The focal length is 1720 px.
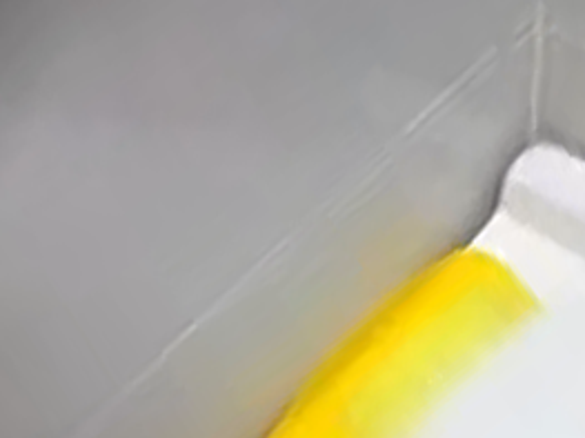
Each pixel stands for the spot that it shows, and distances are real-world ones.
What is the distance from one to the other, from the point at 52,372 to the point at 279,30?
111mm

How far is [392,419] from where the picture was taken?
56.5 cm

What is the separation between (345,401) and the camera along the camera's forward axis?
56.6cm

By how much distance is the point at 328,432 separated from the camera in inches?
22.00

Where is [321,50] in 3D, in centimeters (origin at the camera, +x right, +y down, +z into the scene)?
(0.9, -4.8, 49.9)

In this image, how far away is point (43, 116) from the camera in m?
0.419

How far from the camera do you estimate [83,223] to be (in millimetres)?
449

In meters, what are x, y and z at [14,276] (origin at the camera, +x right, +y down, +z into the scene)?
(-0.068, 0.015, 0.437)

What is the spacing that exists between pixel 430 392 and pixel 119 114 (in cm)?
18.2

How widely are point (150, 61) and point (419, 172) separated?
0.490 feet

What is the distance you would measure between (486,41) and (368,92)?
58mm

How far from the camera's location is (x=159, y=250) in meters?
0.475

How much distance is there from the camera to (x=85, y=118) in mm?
431

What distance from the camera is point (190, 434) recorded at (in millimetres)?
526

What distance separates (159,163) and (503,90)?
164 millimetres

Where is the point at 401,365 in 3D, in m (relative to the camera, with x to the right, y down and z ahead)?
(0.037, 0.049, 0.577)

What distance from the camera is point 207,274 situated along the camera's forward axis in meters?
0.496
